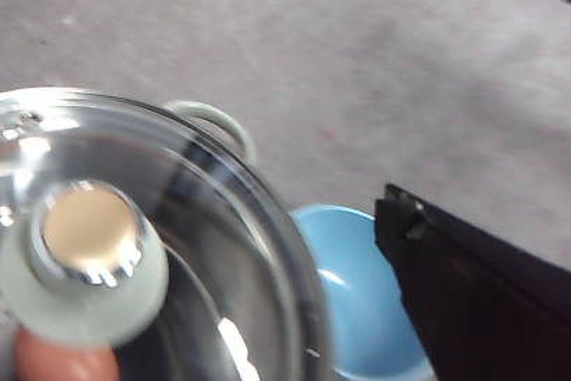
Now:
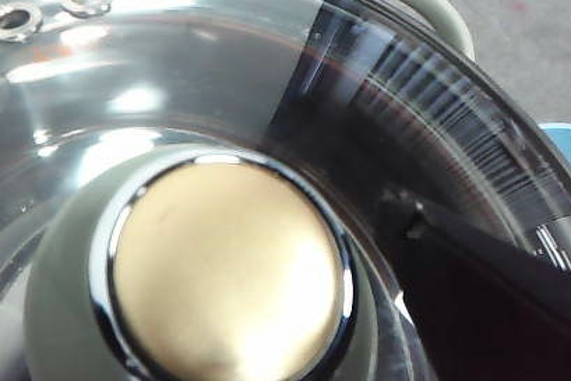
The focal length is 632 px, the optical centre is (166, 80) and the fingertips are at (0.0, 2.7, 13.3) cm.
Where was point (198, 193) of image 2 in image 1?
[81, 201]
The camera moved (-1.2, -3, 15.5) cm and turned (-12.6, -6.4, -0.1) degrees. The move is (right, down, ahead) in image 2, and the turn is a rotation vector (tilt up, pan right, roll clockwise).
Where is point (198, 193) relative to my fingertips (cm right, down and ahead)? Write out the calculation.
In image 1: (81, 201)
Lens distortion: small
Corrected for the turn = (81, 201) rotated by (12.6, 6.4, 0.1) degrees = (153, 60)
Parallax in y = 60 - 193 = -133 px
Pixels from centre = 60 - 80 = -20 px
Depth = (focal length * move down - pixels from centre * move ahead) / parallax = (632 * (-3) - (-20) * 15.5) / (-133) = (-1896 - (-310)) / (-133) = -1586 / (-133) = 11.9 cm
Right of the camera = (x - centre x) * depth / focal length = (198 - 166) * 11.9 / 632 = 0.6 cm
Down from the camera = (y - centre y) * depth / focal length = (193 - 80) * 11.9 / 632 = 2.1 cm
From the fingertips = (right, down, depth) - fingertips = (0.6, 2.1, 11.9) - (0.0, 2.7, 13.3) = (0.6, -0.6, -1.4) cm
Is that point where the fingertips would close? yes
